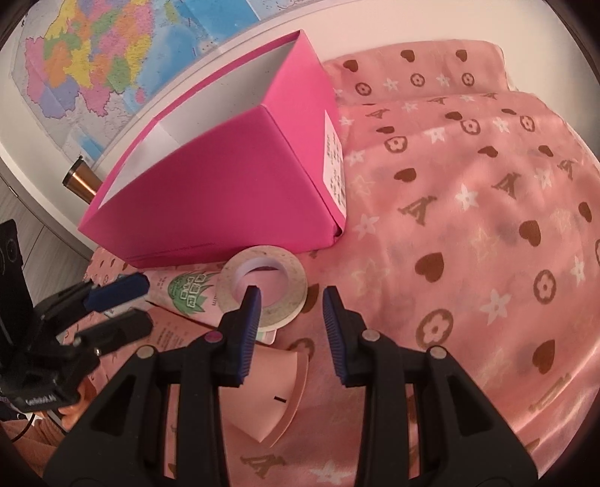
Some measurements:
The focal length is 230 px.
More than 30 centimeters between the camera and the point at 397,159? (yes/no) no
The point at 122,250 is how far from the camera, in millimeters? Around 217 millimeters.
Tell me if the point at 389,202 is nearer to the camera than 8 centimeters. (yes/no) no
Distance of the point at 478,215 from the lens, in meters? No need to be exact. Maybe 0.11 meters.
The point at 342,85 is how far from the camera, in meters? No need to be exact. Around 0.26 meters.
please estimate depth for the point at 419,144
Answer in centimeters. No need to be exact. It's roughly 16 centimeters from the lens.
